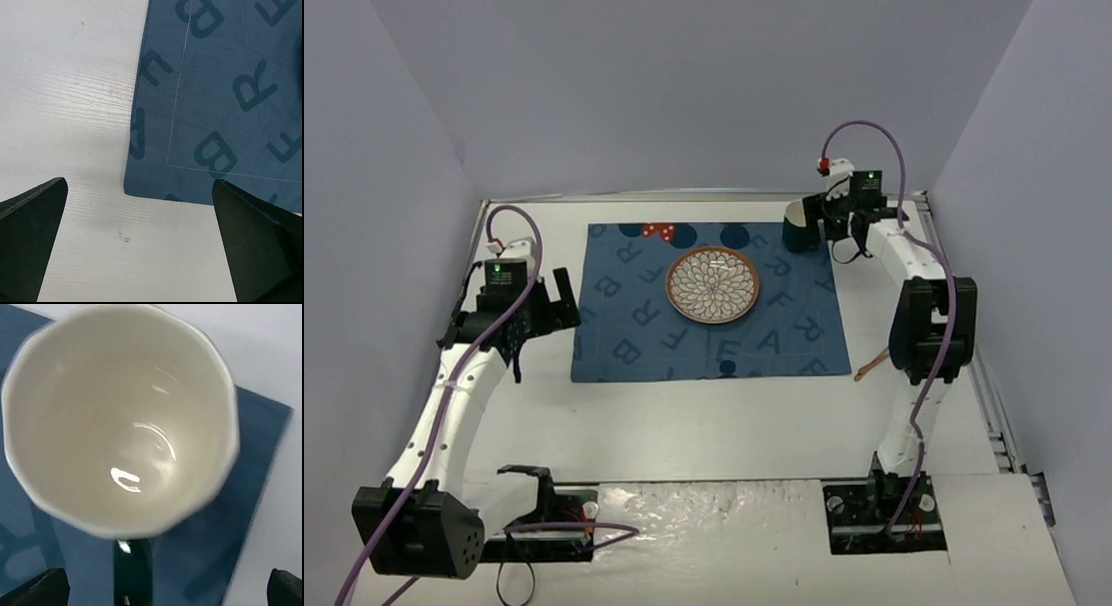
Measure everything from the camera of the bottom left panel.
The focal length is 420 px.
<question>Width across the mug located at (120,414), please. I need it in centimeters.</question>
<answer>8.0</answer>
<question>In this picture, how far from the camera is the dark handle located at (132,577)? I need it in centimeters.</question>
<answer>15.5</answer>
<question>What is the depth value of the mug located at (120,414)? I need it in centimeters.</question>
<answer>16.4</answer>
